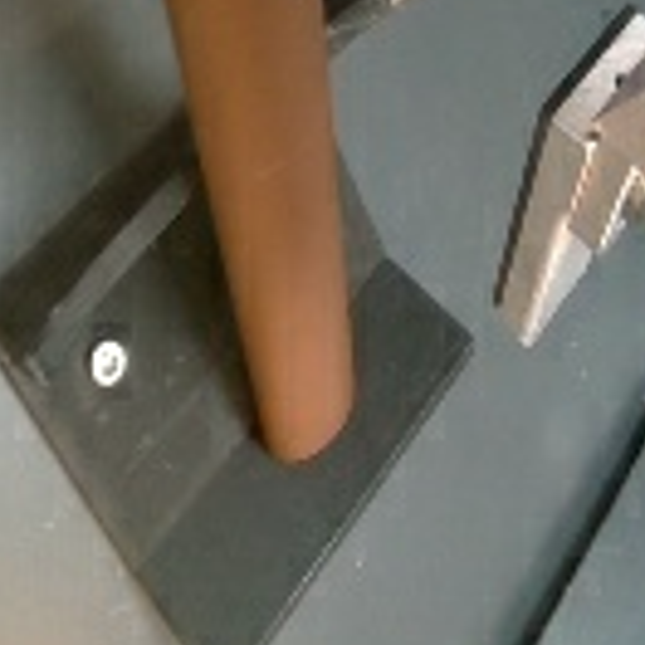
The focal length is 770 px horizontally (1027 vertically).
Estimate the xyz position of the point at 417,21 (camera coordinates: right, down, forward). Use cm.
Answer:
(3.7, -8.7, 28.8)

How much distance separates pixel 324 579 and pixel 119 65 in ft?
0.50

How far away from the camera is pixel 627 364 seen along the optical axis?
0.37m

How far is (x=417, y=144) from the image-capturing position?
0.29 meters

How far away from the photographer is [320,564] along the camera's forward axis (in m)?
0.24

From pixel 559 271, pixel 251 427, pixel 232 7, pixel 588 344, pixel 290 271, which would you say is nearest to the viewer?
pixel 559 271

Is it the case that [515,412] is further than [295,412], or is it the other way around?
[515,412]

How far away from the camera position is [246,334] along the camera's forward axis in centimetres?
20.6

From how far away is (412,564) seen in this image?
306mm

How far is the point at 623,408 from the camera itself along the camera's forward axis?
1.228 ft

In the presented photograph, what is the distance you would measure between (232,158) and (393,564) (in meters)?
0.18

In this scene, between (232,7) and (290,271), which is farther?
(290,271)

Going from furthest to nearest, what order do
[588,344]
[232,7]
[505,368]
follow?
[588,344] > [505,368] > [232,7]

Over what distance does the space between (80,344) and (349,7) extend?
0.10m

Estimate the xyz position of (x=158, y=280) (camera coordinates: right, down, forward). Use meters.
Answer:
(-0.050, -0.010, 0.232)

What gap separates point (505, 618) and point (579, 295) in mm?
113

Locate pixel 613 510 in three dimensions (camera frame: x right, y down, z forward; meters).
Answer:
(0.134, 0.065, 0.358)

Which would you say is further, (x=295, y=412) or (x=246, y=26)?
(x=295, y=412)

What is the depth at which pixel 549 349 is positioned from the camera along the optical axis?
13.47 inches

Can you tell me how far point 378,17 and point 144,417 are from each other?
0.371 ft

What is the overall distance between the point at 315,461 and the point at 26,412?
88 mm

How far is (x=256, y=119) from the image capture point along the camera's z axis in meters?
0.15

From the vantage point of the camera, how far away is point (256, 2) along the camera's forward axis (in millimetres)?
138
